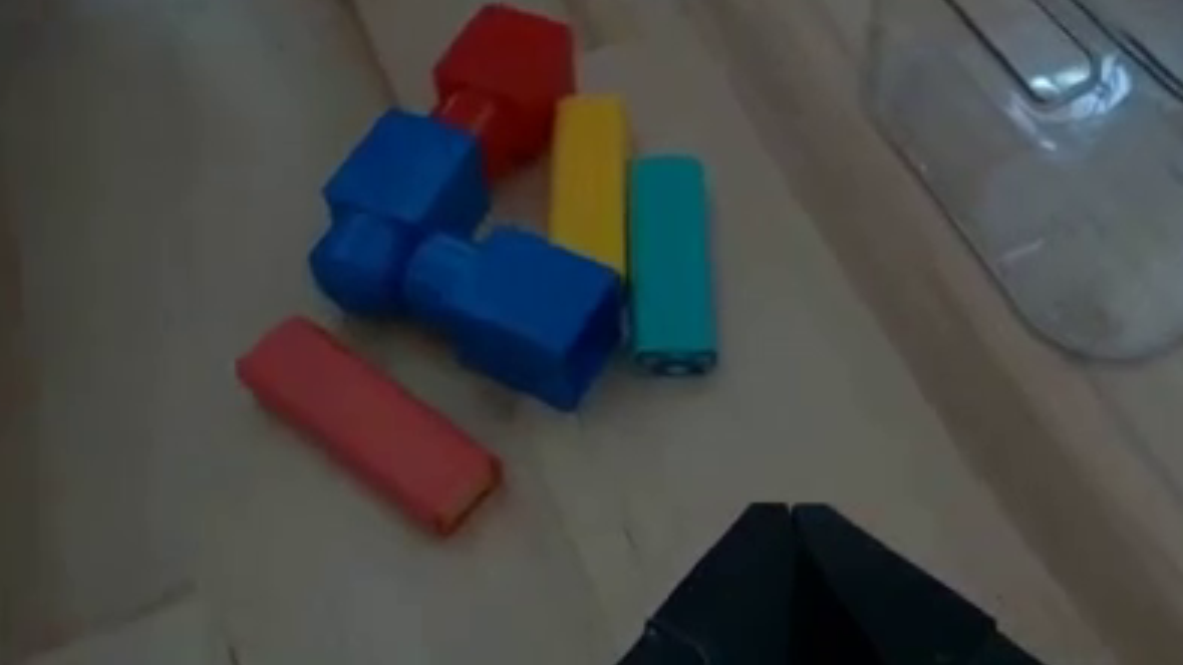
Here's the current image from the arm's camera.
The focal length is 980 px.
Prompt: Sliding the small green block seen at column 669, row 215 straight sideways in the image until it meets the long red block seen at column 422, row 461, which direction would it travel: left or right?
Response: left

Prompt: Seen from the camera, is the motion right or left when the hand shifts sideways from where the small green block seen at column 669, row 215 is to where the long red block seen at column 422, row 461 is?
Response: left

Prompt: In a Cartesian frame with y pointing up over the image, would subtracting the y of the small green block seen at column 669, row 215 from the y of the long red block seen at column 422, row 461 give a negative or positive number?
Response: negative

